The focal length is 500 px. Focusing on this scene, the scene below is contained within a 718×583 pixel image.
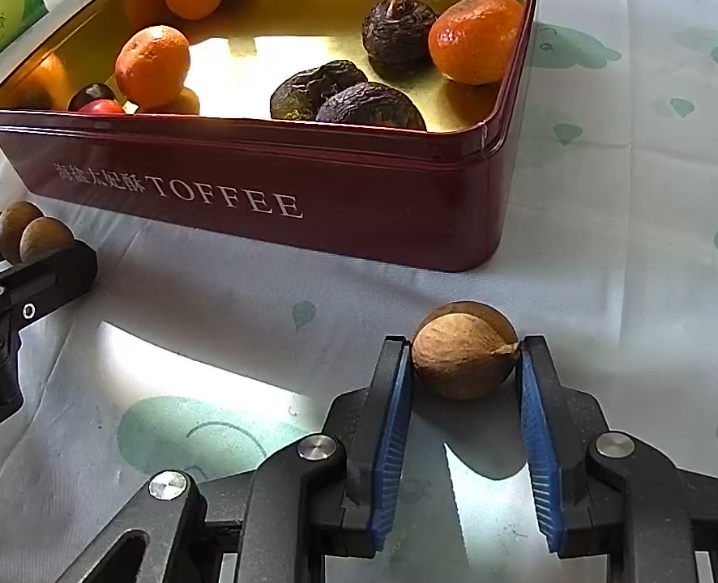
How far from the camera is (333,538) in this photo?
0.233 ft

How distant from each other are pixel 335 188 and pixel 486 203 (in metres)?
0.040

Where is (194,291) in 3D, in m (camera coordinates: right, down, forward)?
(-0.054, 0.001, 0.159)

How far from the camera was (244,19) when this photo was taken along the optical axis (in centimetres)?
26.3

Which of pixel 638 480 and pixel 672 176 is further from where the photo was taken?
pixel 672 176

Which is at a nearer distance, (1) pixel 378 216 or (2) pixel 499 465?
(2) pixel 499 465

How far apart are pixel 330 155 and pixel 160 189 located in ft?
0.240

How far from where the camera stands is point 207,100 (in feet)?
0.722

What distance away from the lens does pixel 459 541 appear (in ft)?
0.348

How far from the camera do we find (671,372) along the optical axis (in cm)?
11.5

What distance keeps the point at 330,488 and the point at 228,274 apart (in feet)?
0.320

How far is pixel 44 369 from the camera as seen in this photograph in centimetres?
15.3

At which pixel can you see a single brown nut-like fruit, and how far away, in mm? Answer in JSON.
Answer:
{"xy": [464, 348], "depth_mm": 110}

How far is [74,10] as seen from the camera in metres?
0.366

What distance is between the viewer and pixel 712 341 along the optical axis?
11.6cm

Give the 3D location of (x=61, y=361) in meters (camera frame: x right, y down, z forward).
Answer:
(-0.106, 0.028, 0.154)

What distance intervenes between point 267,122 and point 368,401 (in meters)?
0.072

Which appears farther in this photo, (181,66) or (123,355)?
(181,66)
